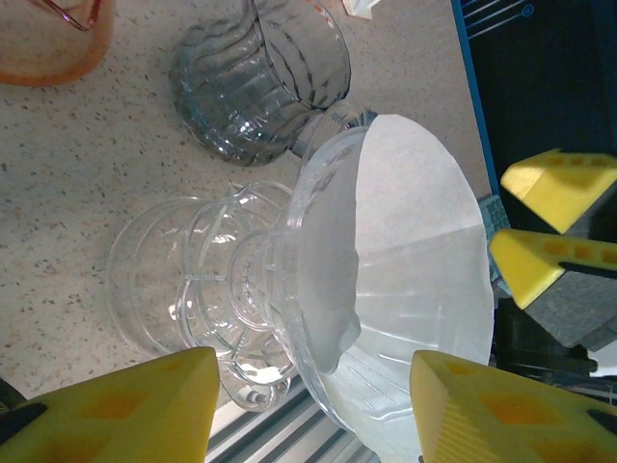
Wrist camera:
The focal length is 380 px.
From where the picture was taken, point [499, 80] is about 65 cm away.
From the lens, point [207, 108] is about 24 cm away.
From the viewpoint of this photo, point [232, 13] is 31 cm away.
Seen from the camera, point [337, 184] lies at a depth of 11 cm.
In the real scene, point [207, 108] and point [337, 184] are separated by 17 cm, point to point.
